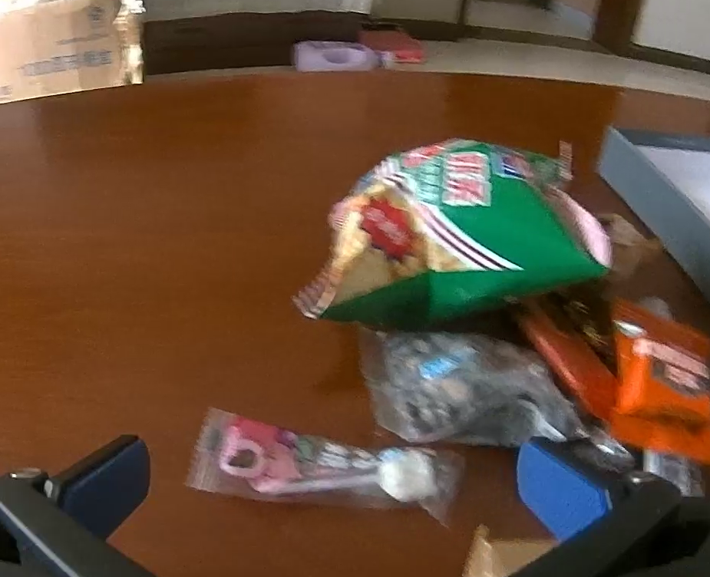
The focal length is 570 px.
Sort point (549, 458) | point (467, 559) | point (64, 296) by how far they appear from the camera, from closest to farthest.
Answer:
1. point (549, 458)
2. point (467, 559)
3. point (64, 296)

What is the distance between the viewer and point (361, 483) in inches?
8.12

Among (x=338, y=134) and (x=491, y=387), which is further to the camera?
(x=338, y=134)

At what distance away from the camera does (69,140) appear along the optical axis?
0.408 meters

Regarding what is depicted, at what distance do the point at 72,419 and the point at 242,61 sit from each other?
72.61 inches

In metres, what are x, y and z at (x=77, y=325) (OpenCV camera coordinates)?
(-0.137, 0.018, 0.260)

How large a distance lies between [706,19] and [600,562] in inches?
147.70

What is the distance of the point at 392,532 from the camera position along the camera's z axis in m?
0.196

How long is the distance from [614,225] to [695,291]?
4.11 inches

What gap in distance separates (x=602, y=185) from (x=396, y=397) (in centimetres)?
29.5

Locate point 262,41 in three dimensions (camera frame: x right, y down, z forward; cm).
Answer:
(-30.9, -84.6, 180.9)

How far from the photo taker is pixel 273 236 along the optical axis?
326mm

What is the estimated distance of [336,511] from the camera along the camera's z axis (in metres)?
0.201

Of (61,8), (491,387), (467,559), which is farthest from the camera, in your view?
(61,8)

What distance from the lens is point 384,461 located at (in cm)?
21.1

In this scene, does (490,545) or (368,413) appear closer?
(490,545)

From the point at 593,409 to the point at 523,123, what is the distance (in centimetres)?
33.7

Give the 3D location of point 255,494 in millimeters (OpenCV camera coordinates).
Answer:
(-35, 73, 192)

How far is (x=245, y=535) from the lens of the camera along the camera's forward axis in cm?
19.0

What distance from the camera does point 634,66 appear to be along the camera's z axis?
2608 mm

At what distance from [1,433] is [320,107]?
36.4cm

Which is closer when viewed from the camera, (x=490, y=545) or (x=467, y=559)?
(x=490, y=545)

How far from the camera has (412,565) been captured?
0.610 feet
